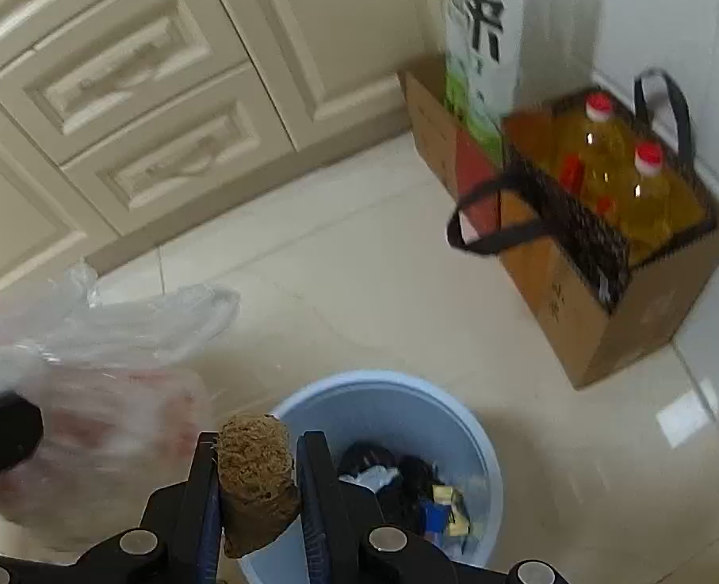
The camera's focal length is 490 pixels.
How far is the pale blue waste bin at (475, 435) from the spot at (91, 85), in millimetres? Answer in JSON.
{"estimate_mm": 741}
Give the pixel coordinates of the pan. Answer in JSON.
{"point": null}
